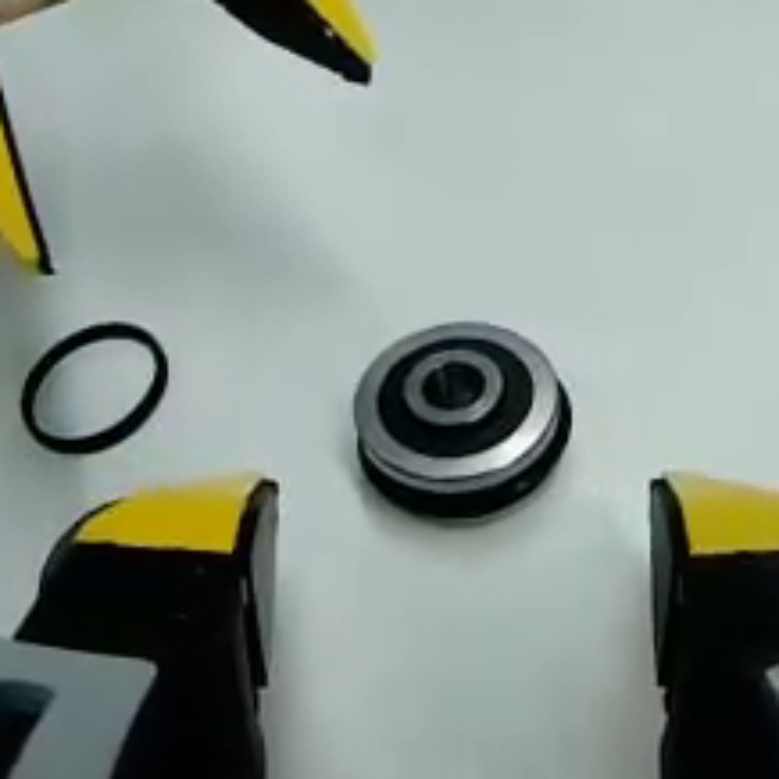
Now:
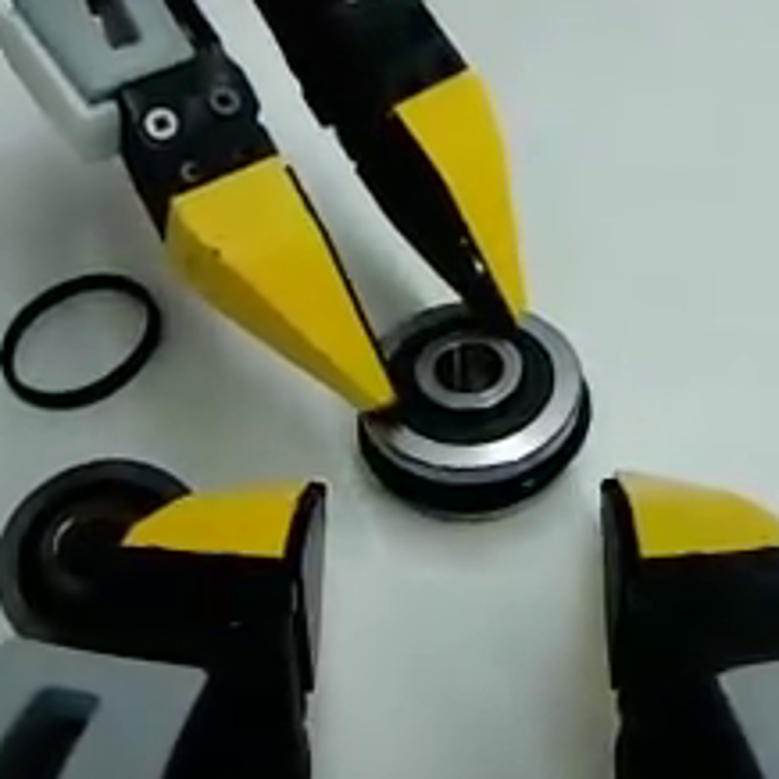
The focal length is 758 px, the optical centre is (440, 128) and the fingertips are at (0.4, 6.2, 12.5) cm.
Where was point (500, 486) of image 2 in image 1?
[488, 493]
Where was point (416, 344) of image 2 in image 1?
[404, 366]
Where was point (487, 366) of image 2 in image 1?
[470, 382]
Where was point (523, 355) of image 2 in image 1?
[503, 370]
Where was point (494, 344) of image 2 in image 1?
[476, 361]
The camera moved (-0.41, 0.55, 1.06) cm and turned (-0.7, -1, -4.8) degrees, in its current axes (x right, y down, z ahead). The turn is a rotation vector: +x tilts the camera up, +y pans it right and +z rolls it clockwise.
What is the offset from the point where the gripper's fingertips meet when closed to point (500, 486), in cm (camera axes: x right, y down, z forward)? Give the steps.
Match in image 1: (488, 493)
Lens distortion: too large to triangulate
Estimated depth: about 11.8 cm
Right of the camera: about 1.0 cm
Down from the camera: about 6.1 cm
Offset = (right, down, depth) - fingertips = (1.0, 6.1, 11.8) - (0.4, 6.2, 12.5) = (0.6, -0.1, -0.7) cm
Is that point where the fingertips would close? yes
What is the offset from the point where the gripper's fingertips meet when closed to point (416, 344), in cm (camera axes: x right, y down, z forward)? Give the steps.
Match in image 1: (404, 366)
Lens distortion: too large to triangulate
Estimated depth: about 13.6 cm
Right of the camera = (x - centre x) * depth / focal length = (416 - 440) * 13.6 / 758 = -0.4 cm
Down from the camera = (y - centre y) * depth / focal length = (344 - 128) * 13.6 / 758 = 3.9 cm
Offset = (right, down, depth) - fingertips = (-0.4, 3.9, 13.6) - (0.4, 6.2, 12.5) = (-0.8, -2.3, 1.1) cm
Is that point where the fingertips would close? no
